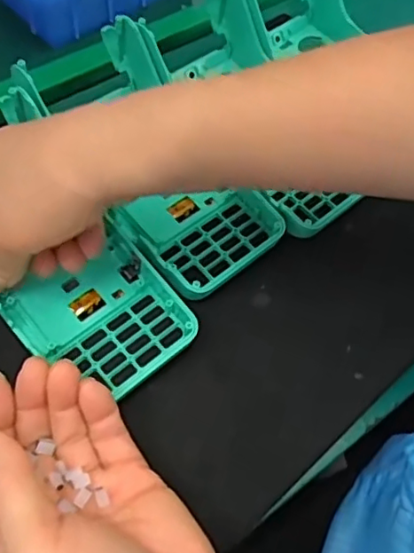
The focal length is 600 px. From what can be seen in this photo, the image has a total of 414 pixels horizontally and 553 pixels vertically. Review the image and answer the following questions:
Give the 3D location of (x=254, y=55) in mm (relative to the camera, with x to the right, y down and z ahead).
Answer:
(33, -154, 405)

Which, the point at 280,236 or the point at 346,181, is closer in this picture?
the point at 346,181

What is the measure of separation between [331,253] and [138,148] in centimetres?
14.8

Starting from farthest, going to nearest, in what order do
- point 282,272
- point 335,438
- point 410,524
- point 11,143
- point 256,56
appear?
1. point 256,56
2. point 282,272
3. point 335,438
4. point 11,143
5. point 410,524

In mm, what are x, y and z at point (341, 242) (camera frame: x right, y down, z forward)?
(78, -20, 343)

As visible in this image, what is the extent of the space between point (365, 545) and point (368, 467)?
0.049 meters

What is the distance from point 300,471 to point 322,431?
0.023 meters

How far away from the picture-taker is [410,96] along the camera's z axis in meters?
0.222

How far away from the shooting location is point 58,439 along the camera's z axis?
0.886 feet

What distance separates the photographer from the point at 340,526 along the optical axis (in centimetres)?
36.8

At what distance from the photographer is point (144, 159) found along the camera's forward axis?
0.795 ft

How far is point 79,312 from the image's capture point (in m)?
0.322

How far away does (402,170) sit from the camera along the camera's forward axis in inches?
9.54

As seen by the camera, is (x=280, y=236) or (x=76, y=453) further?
(x=280, y=236)

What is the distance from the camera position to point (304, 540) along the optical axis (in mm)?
365

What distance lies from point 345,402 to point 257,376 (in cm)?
4.8

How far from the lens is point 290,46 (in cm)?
43.6

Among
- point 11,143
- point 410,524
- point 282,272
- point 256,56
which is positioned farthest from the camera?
point 256,56

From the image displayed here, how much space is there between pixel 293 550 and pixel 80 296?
0.642ft

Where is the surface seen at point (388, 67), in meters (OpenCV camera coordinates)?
(0.070, -0.081, 0.224)

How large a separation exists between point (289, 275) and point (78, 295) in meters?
0.119

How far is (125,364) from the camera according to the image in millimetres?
314

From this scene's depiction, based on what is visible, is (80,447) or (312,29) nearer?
(80,447)
